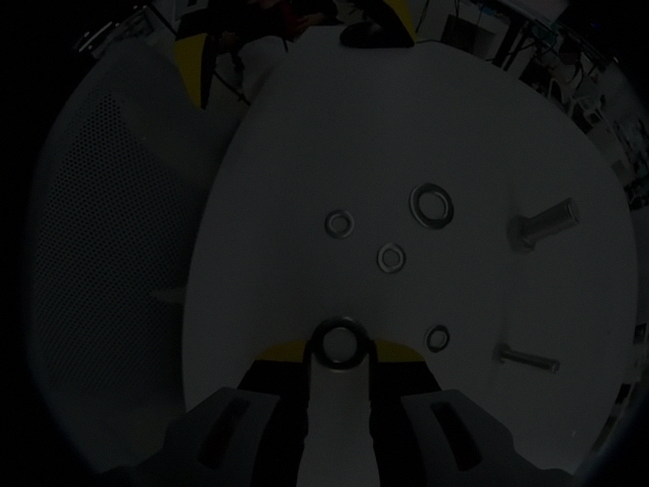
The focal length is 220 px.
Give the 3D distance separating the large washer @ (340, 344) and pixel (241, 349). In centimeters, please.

6.7

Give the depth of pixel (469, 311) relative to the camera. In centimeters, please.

12.4

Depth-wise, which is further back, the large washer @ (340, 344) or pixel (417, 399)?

large washer @ (340, 344)

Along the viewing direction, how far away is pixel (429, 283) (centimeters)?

13.0

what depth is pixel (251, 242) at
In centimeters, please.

14.2

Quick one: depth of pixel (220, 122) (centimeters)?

16.1

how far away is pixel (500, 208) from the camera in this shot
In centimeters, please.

14.0

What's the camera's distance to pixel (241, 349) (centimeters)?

12.6

